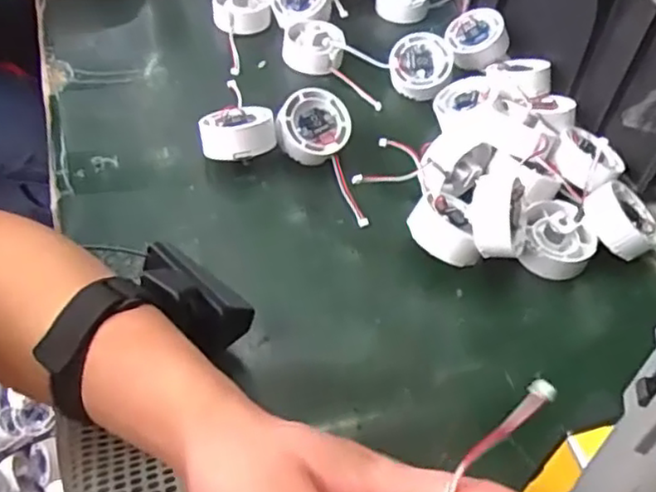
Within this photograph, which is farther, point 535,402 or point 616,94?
point 616,94

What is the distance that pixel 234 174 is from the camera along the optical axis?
50.2cm

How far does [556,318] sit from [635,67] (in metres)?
0.200

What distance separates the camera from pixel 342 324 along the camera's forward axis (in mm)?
427

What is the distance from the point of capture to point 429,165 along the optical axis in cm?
47.0

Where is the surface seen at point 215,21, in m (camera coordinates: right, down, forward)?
(-0.108, -0.217, 0.618)

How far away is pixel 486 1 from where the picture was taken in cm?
61.2

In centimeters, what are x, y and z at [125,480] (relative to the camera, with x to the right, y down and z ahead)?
(-9.8, 11.3, 33.4)

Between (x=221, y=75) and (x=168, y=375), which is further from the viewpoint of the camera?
(x=221, y=75)

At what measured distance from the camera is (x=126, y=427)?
0.309 m

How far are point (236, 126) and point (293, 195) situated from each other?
0.066 m

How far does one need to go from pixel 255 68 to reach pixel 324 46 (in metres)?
0.068

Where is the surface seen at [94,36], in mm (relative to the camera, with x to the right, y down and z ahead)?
(-213, -192, 590)

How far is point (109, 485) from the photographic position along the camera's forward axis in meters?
0.334

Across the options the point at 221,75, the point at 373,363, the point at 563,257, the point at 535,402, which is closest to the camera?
the point at 535,402

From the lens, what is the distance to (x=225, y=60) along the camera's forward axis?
0.592 m

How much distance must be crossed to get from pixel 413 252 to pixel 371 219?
40mm

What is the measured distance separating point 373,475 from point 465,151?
286mm

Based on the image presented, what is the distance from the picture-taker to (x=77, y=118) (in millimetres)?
524

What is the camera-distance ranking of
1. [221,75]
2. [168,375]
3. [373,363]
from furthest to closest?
[221,75] → [373,363] → [168,375]

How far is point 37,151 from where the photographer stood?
0.827 metres

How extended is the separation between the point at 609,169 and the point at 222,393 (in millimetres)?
341

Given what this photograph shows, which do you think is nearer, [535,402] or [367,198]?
[535,402]
